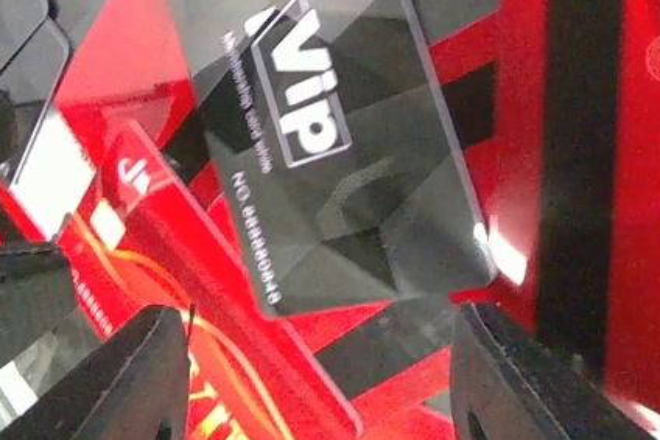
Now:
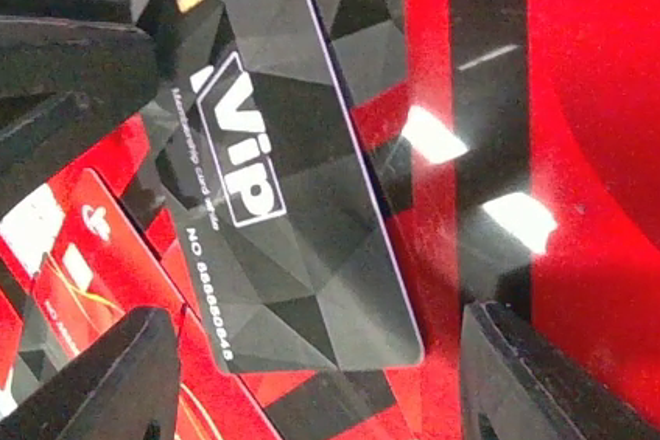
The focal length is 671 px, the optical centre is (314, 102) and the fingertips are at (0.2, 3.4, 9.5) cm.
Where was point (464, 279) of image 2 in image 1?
[544, 198]
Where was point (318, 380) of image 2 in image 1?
[376, 312]
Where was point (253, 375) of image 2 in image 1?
[302, 316]
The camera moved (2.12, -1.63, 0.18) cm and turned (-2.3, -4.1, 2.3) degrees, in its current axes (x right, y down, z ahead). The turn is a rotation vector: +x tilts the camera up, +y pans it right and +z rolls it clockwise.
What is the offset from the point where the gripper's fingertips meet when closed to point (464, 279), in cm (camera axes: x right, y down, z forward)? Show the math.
Same point in image 1: (544, 198)
Lens distortion: small
Corrected for the turn = (544, 198) rotated by (2.3, 4.1, -2.3) degrees = (601, 162)
Disparity in x = 601 - 464 = 137 px
Pixels from centre = 601 - 314 = 287 px
Depth = (focal length × move right - pixels from centre × move ahead) / disparity = (671 × 2.12 - 287 × 0.18) / 137 = (1422.52 - 51.66) / 137 = 1370.86 / 137 = 10.0 cm
Right of the camera = (x - centre x) × depth / focal length = (464 - 314) × 10.0 / 671 = 2.2 cm
Down from the camera = (y - centre y) × depth / focal length = (279 - 102) × 10.0 / 671 = 2.6 cm
Offset = (right, down, depth) - fingertips = (2.2, 2.6, 10.0) - (0.2, 3.4, 9.5) = (2.0, -0.8, 0.5) cm
Between the fingers? maybe
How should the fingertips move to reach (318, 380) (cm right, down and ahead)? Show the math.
Same point in image 1: (376, 312)
Lens distortion: small
Corrected for the turn = (376, 312) rotated by (2.3, 4.1, -2.3) degrees = (432, 281)
Disparity in x = 432 - 318 = 114 px
Pixels from centre = 432 - 314 = 118 px
Depth = (focal length × move right - pixels from centre × move ahead) / disparity = (671 × 2.12 - 118 × 0.18) / 114 = (1422.52 - 21.24) / 114 = 1401.28 / 114 = 12.3 cm
Right of the camera = (x - centre x) × depth / focal length = (318 - 314) × 12.3 / 671 = 0.1 cm
Down from the camera = (y - centre y) × depth / focal length = (380 - 102) × 12.3 / 671 = 5.1 cm
Offset = (right, down, depth) - fingertips = (0.1, 5.1, 12.3) - (0.2, 3.4, 9.5) = (-0.1, 1.7, 2.8) cm
Between the fingers? no
